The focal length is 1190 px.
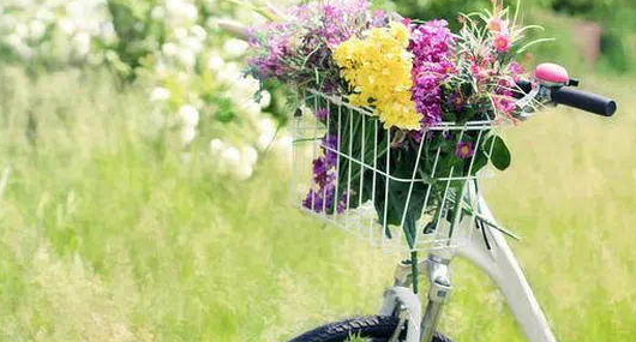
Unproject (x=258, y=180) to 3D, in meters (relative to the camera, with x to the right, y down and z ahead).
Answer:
(-0.27, 0.04, 5.56)

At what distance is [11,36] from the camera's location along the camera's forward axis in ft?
21.6

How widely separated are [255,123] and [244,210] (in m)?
0.63

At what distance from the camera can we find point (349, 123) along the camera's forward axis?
2335 millimetres

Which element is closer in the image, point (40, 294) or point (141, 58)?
point (40, 294)

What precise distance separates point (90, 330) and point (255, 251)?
6.32 ft

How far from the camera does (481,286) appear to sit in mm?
4292

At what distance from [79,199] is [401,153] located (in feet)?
9.92

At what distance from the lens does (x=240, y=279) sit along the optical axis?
3971mm

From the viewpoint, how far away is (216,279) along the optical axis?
13.1 ft

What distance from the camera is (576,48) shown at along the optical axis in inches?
766

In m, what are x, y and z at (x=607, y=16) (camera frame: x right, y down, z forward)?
(5.35, -2.87, 21.83)

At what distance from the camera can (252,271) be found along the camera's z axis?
421 cm

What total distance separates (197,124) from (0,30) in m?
1.46

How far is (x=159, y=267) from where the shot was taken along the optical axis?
170 inches

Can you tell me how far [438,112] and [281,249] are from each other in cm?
245

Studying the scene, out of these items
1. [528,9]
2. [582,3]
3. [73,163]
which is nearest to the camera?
[73,163]

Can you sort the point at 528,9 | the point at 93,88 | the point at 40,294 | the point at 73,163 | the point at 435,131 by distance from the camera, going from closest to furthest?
the point at 435,131 < the point at 40,294 < the point at 73,163 < the point at 93,88 < the point at 528,9

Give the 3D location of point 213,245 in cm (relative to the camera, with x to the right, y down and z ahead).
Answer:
(-39, 28, 444)

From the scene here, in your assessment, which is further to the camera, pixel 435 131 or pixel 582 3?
pixel 582 3

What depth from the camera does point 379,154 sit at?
7.48 ft

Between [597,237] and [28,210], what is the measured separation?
2.35 metres

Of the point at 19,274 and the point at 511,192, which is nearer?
the point at 19,274
